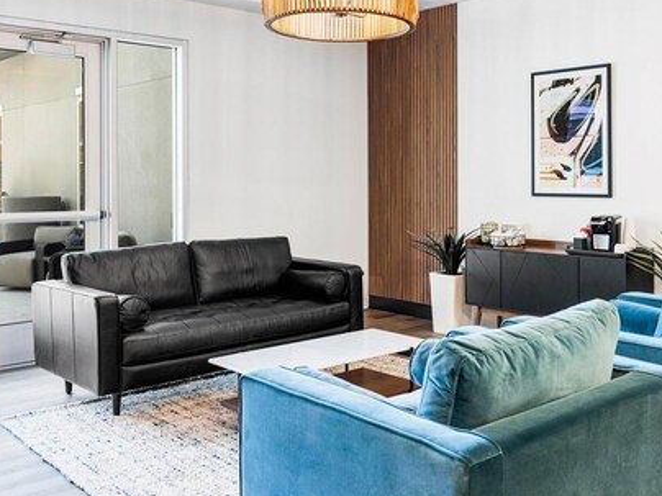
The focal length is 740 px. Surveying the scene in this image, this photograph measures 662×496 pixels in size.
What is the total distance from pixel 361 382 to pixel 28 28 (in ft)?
11.2

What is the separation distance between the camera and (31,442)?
368cm

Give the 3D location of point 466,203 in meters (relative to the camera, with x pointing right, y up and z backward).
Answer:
(1.14, 0.37, -6.16)

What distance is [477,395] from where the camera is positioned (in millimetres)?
1800

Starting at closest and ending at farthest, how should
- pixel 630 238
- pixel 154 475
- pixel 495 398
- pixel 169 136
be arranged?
pixel 495 398 < pixel 154 475 < pixel 630 238 < pixel 169 136

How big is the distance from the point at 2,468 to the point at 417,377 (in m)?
2.12

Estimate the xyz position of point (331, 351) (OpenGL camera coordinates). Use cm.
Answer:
(1, -53, -386)

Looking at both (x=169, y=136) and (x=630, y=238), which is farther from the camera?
(x=169, y=136)

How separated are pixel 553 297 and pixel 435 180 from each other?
1747mm

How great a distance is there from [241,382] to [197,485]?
0.97 metres

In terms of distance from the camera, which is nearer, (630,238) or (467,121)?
(630,238)

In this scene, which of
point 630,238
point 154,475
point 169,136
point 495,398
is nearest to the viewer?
point 495,398

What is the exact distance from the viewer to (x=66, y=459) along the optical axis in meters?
3.45

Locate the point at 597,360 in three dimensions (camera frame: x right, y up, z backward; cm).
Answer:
(75, -32, -206)

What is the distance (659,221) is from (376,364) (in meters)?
2.13

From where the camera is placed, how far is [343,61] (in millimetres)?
6756

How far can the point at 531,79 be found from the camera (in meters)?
5.54

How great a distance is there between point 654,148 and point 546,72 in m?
1.06

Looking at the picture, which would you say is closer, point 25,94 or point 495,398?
point 495,398

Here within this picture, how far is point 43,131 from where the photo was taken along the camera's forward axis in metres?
5.31

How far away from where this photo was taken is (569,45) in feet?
17.3

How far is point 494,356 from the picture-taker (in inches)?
72.7

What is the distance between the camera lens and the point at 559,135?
5365 millimetres
